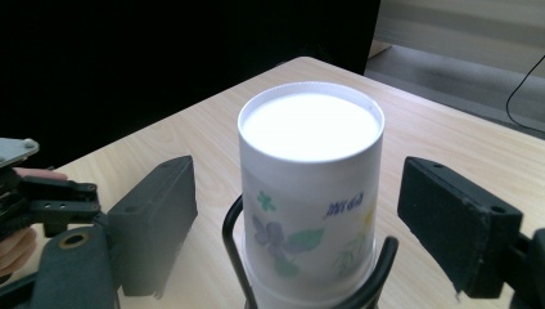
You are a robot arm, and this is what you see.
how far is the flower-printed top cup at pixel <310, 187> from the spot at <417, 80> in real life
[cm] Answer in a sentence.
The estimated distance from the flower-printed top cup at pixel <310, 187> to the spot at <417, 80> is 192.1 centimetres.

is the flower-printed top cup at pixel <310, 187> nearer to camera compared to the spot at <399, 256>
yes

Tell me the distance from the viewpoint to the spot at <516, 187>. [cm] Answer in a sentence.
The distance from the camera to the spot at <516, 187> is 30.3 centimetres.

